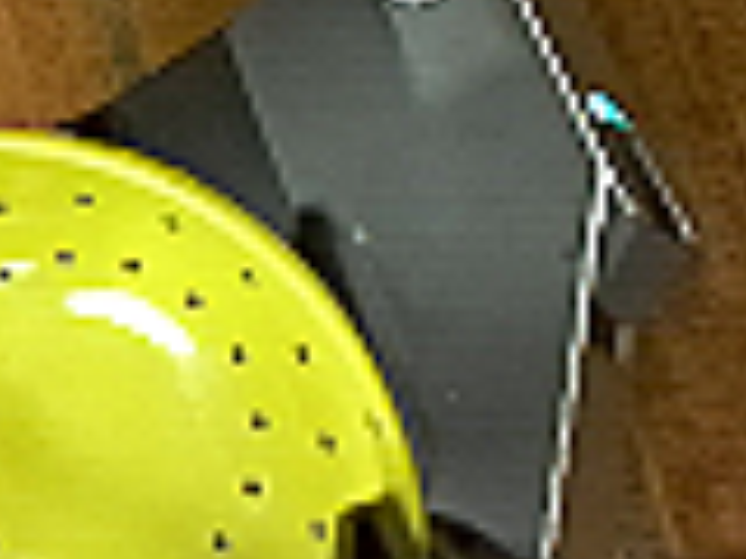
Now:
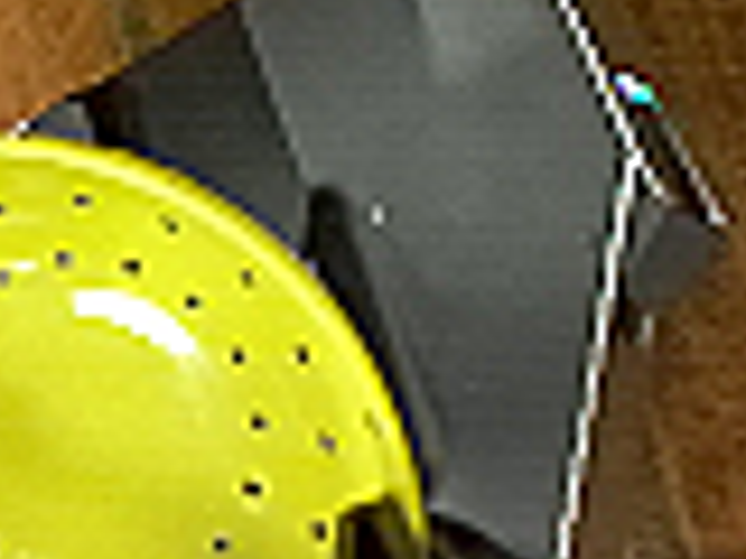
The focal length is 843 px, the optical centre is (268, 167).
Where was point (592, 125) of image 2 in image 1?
[564, 145]
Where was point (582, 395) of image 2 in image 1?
[564, 407]
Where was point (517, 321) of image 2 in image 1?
[497, 335]
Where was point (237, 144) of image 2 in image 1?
[226, 169]
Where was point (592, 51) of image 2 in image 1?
[563, 77]
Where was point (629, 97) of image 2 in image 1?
[600, 119]
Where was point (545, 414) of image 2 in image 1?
[527, 424]
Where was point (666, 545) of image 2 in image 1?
out of view
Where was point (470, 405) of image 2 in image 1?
[454, 418]
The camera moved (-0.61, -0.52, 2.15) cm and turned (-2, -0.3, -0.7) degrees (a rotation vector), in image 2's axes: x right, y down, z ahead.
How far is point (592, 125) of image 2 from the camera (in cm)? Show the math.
In image 1: (564, 145)
Lens distortion: small
Corrected for the turn = (564, 145) rotated by (2, 0.3, 0.7) degrees = (570, 119)
Shift in x = 570 − 592 = -22 px
Pixels from centre = 570 − 268 = 302 px
Depth = (focal length × move right − pixels from centre × move ahead) ÷ shift = (843 × (-0.61) − 302 × 2.15) ÷ (-22) = (-514.23 − 649.3) ÷ (-22) = -1163.53 ÷ (-22) = 52.9 cm
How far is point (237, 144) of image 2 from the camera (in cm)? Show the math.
In image 1: (226, 169)
Lens distortion: small
Corrected for the turn = (226, 169) rotated by (2, 0.3, 0.7) degrees = (231, 139)
Shift in x = 231 − 237 = -6 px, too small to triangulate
Estimated depth ≈ 70.6 cm
